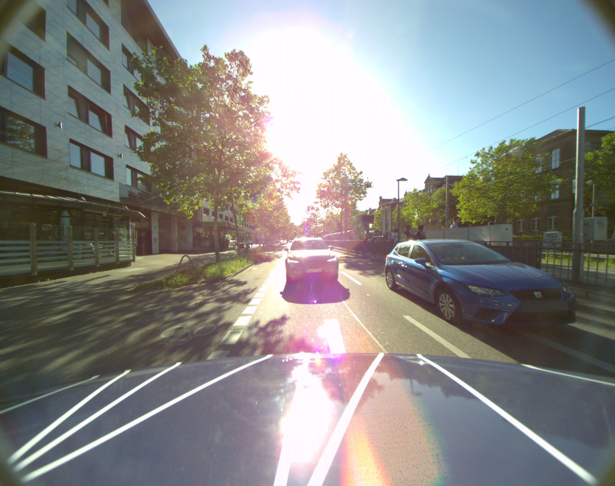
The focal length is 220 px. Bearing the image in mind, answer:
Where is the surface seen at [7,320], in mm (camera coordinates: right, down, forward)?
(-6294, 1577, 4516)

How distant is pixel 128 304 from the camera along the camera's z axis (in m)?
5.77

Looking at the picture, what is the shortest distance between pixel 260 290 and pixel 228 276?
296cm

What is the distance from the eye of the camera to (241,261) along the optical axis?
13021 mm

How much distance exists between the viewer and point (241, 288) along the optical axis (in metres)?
7.88

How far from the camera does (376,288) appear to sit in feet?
23.7

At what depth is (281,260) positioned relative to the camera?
17.6 m

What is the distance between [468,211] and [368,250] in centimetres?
2528

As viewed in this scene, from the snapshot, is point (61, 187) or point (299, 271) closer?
point (299, 271)

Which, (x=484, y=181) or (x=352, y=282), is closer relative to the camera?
(x=352, y=282)

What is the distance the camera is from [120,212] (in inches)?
572

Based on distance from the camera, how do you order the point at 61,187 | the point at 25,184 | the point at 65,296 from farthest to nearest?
the point at 61,187
the point at 25,184
the point at 65,296

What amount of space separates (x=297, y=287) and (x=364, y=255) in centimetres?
1097

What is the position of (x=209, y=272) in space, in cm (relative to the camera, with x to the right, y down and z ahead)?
(-426, 116, 930)

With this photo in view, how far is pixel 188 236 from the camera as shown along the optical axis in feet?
97.7

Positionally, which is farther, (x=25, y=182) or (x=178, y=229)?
(x=178, y=229)

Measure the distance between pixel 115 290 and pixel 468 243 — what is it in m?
12.1

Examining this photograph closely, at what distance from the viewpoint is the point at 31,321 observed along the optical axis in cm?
453

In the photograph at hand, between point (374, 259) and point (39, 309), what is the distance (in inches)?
573

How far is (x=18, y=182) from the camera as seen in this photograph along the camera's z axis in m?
9.97

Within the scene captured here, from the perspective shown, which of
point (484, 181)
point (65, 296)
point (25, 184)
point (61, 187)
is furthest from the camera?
point (484, 181)

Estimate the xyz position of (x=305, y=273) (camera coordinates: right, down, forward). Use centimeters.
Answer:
(-10, 97, 757)

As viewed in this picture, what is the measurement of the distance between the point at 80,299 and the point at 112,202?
14166mm
